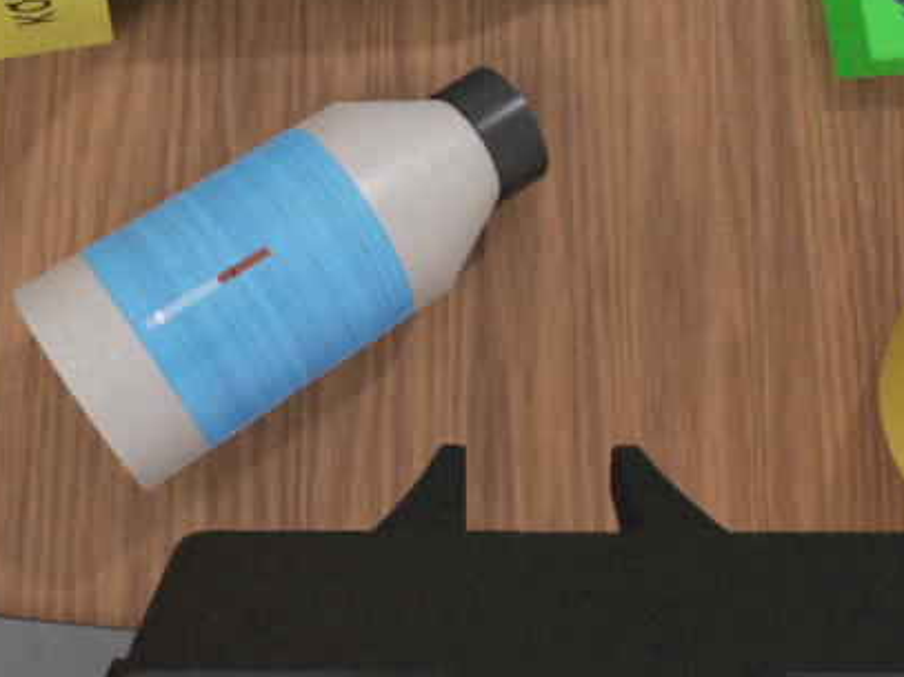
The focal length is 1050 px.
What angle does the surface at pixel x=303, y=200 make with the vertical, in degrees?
73°.

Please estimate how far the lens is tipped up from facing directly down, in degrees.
15°.

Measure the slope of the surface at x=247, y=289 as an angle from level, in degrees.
4°.

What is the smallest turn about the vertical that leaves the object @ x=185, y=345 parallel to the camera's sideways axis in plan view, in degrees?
34°.

